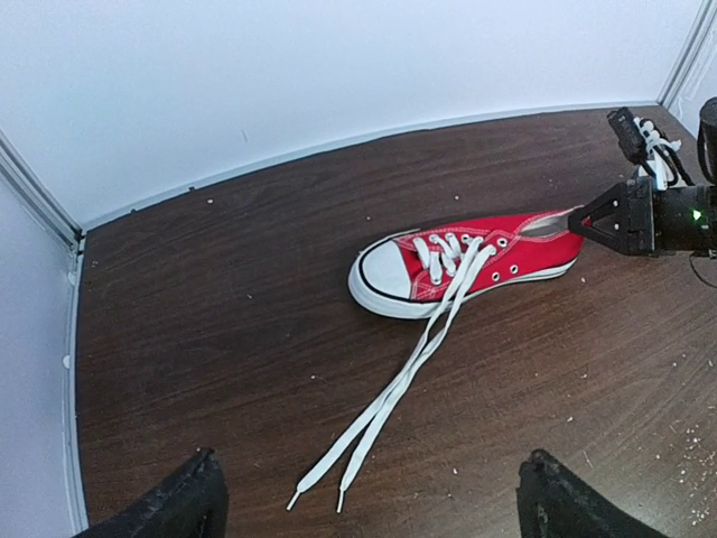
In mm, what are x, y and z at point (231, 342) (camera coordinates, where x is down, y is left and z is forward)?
(61, 136, 355)

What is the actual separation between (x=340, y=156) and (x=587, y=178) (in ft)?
1.149

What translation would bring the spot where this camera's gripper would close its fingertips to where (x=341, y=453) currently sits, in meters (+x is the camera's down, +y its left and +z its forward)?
(0.095, 0.024, 0.208)

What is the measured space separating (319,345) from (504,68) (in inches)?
18.37

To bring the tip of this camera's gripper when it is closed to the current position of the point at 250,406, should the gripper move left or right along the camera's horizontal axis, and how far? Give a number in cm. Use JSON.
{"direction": "left", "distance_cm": 10.9}

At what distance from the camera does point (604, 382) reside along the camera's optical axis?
0.320 metres

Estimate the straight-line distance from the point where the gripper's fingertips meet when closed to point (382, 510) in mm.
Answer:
229

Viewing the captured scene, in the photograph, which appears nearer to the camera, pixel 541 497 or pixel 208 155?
pixel 541 497

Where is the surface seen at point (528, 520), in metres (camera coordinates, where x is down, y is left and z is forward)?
(0.066, -0.044, 0.083)

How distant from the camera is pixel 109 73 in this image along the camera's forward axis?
309 mm

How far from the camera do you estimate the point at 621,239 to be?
0.279 m

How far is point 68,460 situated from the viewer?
0.285m

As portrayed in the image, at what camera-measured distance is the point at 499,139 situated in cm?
50.0

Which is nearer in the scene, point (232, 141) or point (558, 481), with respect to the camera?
point (558, 481)

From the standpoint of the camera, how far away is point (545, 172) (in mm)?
466

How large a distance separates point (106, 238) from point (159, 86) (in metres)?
0.218

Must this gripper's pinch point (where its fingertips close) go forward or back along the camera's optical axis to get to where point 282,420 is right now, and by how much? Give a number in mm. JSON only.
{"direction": "forward", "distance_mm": 224}

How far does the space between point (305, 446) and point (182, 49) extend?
1.394 ft

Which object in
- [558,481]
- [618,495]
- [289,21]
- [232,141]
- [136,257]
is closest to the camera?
[558,481]

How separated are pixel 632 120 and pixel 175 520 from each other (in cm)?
40.9

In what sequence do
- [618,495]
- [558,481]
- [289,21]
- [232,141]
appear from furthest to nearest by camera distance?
[232,141] > [289,21] > [618,495] > [558,481]

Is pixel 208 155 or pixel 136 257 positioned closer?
pixel 136 257

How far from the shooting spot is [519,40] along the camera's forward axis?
1.431 feet

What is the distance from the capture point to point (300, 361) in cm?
34.5

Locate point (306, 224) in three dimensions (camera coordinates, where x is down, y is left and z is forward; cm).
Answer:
(-6.4, 7.1, 42.6)

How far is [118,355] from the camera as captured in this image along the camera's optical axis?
347 mm

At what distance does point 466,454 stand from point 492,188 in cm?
31.5
